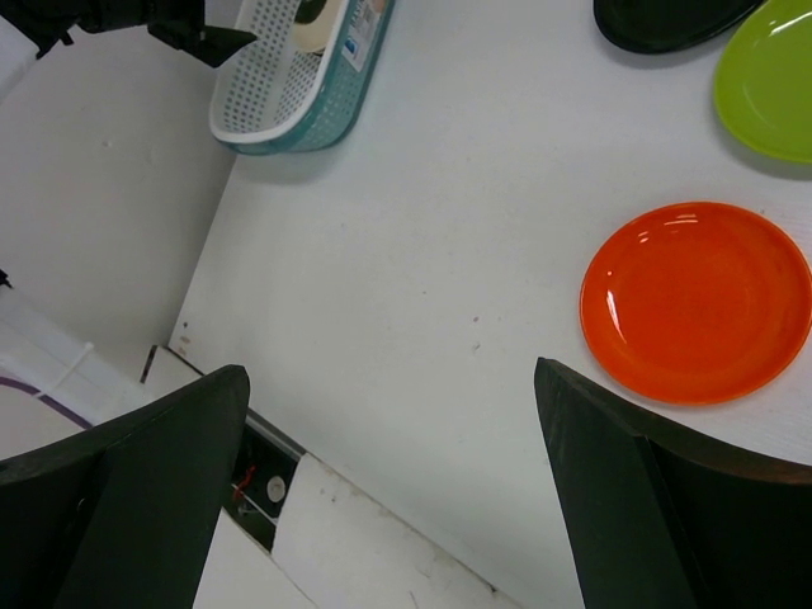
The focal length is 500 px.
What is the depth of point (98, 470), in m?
0.079
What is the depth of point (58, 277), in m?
0.695
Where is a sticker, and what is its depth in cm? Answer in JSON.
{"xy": [359, 38], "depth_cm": 58.9}
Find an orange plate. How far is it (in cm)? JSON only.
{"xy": [698, 291], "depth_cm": 35.8}
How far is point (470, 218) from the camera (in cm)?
50.0
